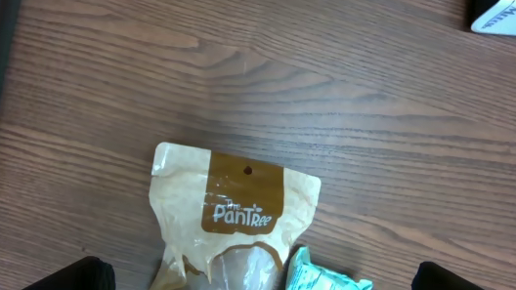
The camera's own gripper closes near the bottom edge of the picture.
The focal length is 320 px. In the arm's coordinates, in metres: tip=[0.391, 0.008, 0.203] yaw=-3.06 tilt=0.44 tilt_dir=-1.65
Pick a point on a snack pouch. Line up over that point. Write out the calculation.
Snack pouch: pixel (234, 203)
Going straight down, the gripper lands at: (244, 202)
Offset right in the picture ≈ -0.008 m
Offset up in the picture ≈ 0.000 m
Picture right, in the arm's axes = (cos(yaw), sin(yaw)) = (cos(-3.06), sin(-3.06)) = (-0.997, -0.082)
Picture up, in the arm's axes = (-sin(yaw), cos(yaw)) = (0.082, -0.997)
Move = offset right × picture right + offset up × picture up = -0.008 × (-0.997, -0.082) + 0.000 × (0.082, -0.997) = (0.008, 0.001) m
Target = tip + move = (0.391, 0.008) + (0.008, 0.001) = (0.399, 0.009) m
Length of the move = √(0.008² + 0.001²) = 0.008 m
Lined up to begin with (within 0.02 m)? 0.008 < 0.02, so yes
